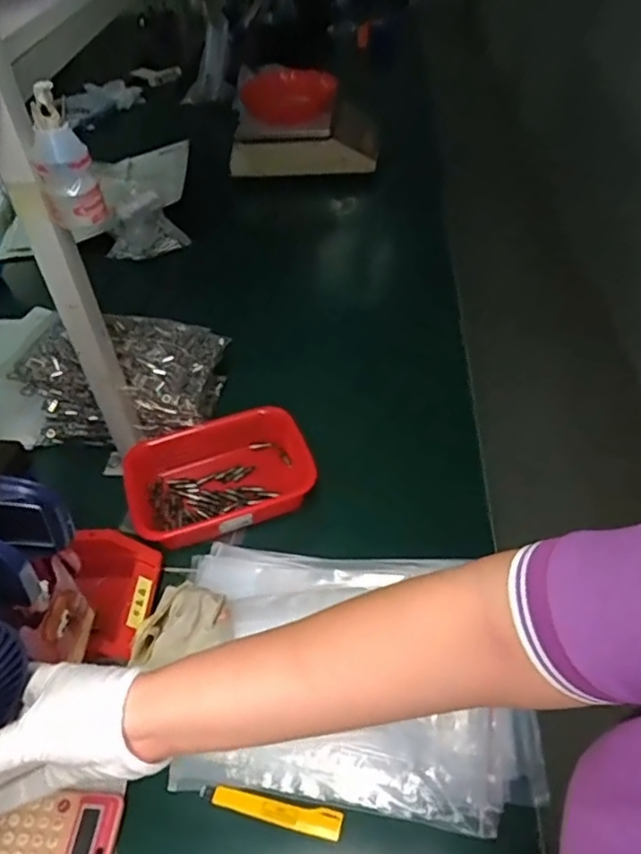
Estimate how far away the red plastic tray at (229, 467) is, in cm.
76.1
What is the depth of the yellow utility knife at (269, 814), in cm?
53.3
